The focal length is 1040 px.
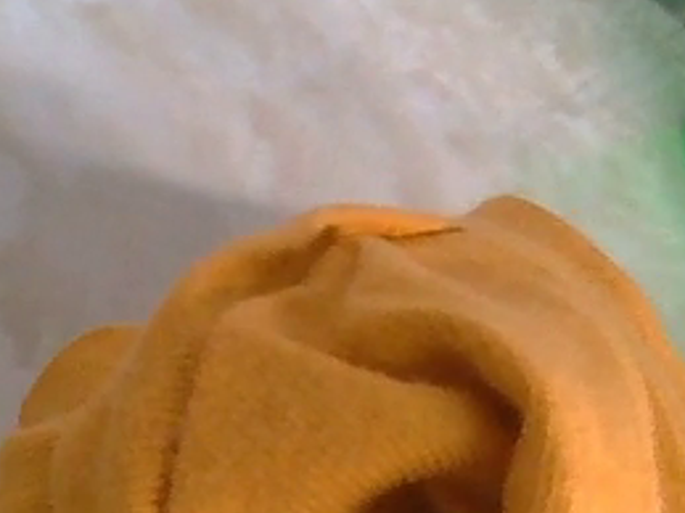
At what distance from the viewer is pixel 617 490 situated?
0.066 metres

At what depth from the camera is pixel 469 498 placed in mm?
64

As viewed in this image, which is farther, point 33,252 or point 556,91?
point 556,91

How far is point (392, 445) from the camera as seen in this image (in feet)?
0.207

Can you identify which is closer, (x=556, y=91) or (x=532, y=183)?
(x=532, y=183)

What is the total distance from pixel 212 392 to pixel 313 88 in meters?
0.229

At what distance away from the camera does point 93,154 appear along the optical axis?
209 mm

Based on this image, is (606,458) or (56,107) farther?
(56,107)

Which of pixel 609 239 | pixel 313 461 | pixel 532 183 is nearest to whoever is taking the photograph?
pixel 313 461

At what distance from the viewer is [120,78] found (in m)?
0.227

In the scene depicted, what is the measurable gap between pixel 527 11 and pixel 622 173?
79mm

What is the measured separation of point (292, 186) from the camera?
25.9 centimetres

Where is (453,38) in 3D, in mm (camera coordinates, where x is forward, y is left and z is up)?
(378, -38, 74)

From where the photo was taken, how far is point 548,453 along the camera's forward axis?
2.41 inches

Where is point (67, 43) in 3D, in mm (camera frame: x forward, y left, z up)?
(218, 56, 43)

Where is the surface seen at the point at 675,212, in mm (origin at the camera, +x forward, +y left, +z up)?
(501, -156, 19)

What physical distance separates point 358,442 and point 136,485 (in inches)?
0.54

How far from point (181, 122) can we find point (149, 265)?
0.042 meters

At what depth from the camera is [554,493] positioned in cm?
6.0

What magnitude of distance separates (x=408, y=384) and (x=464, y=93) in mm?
306

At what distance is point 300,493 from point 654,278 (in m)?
0.400

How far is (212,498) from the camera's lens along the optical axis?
61 millimetres

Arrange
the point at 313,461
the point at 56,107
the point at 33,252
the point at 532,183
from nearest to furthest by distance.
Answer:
the point at 313,461 → the point at 33,252 → the point at 56,107 → the point at 532,183
